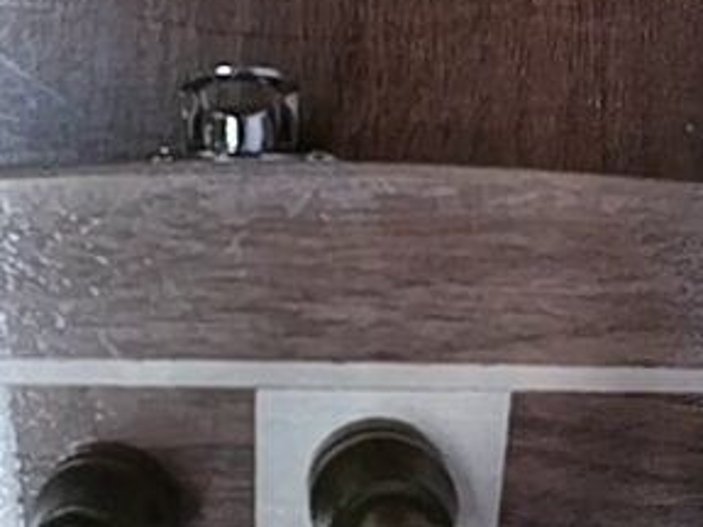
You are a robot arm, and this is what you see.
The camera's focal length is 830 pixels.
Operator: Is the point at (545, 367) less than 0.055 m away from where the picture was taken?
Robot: No
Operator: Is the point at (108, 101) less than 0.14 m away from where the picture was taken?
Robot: Yes
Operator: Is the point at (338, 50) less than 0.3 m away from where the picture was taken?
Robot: Yes
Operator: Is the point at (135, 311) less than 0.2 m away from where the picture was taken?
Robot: Yes
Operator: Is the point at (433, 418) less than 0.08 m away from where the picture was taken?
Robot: No
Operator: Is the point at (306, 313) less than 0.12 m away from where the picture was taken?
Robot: Yes
